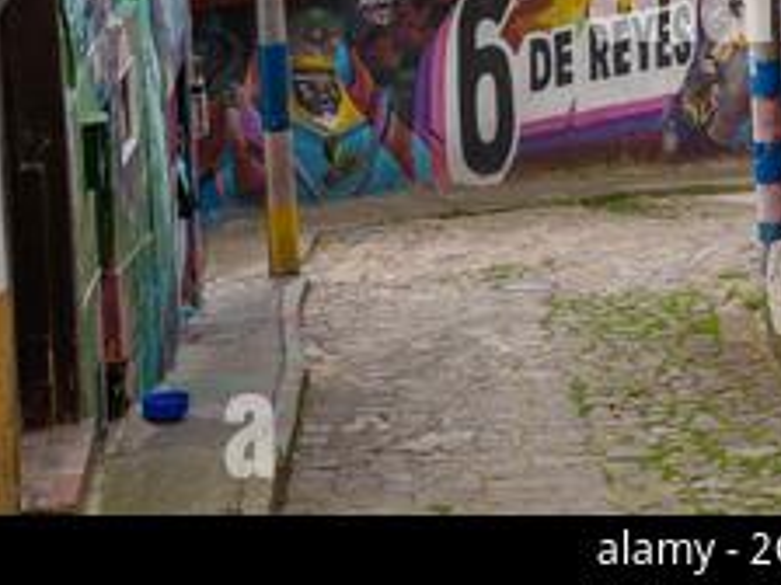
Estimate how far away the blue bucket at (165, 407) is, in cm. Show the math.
Edge pixels: (140, 405), (190, 405)
Real span ≈ 26.4 cm
Span in the image = 190 - 140 = 50 px
Focal length ≈ 2610 px
Depth = focal length × real span / span in the image = 2610 × 26.4 / 50 = 1378.1 cm
